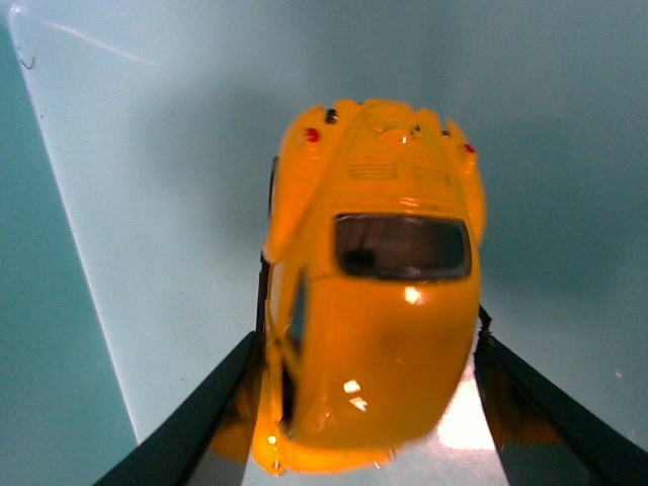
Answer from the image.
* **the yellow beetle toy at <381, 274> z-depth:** 7.1 centimeters
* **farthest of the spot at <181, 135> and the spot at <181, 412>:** The spot at <181, 135>
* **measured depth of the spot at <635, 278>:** 12.2 centimeters
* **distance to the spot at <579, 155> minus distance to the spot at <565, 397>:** 4.6 centimeters
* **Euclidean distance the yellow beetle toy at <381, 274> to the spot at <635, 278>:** 9.9 centimeters
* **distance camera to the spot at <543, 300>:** 12.9 centimeters
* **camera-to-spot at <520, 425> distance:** 7.9 centimeters
